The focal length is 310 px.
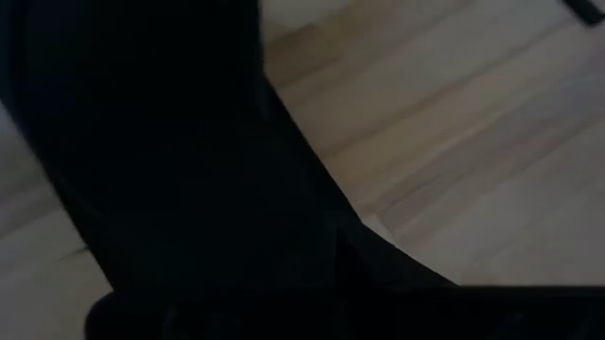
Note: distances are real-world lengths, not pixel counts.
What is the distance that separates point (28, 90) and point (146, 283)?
0.322ft

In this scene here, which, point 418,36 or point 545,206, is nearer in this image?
point 545,206

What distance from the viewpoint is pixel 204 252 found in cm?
11.5

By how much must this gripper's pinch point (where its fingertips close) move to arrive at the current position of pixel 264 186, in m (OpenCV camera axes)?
(-0.026, -0.014, 0.014)

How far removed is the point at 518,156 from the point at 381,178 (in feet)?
0.22

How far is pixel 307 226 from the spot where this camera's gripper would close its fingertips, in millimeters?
14

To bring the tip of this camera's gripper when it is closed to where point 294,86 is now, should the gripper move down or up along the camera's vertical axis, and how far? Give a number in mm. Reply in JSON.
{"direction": "up", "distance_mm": 60}

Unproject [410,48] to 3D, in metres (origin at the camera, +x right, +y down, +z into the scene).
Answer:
(0.054, -0.063, 0.154)

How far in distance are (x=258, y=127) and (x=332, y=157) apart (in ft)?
0.11

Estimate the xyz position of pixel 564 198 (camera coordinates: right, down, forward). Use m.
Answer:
(0.117, 0.012, 0.136)

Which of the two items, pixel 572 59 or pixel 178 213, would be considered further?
pixel 572 59

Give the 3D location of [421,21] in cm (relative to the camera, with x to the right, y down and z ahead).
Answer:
(6.1, -8.0, 15.9)

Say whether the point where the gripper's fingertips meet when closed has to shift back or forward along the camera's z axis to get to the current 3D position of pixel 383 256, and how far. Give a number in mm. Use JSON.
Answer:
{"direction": "back", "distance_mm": 40}

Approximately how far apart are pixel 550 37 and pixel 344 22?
0.360 ft

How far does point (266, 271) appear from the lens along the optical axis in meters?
0.12

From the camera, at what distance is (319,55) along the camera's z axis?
0.495 feet

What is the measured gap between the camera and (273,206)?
4.78 inches

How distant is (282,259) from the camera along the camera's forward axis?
115 millimetres

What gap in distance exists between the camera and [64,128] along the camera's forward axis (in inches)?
4.91

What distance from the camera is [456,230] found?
130 mm

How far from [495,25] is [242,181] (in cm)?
15.6

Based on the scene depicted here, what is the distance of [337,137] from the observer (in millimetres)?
139

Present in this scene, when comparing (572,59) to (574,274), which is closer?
(574,274)

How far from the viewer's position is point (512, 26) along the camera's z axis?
161 mm

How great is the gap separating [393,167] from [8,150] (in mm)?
167
